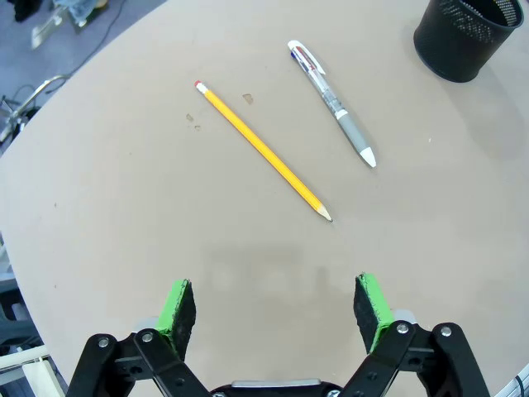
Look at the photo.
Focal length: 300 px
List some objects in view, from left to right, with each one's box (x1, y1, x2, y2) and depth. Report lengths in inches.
- gray and white pen: [288, 41, 376, 167], 10.0 in
- black mesh pen holder: [413, 0, 523, 83], 7.4 in

